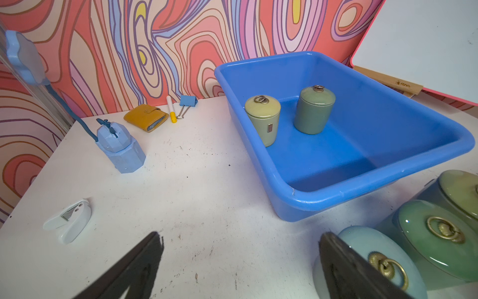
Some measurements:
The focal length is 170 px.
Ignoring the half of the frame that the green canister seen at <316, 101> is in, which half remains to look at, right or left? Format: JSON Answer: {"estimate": "left"}
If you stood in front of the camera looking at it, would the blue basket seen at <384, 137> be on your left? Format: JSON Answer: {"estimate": "yes"}
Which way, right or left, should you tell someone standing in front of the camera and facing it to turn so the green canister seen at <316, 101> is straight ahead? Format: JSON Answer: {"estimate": "left"}
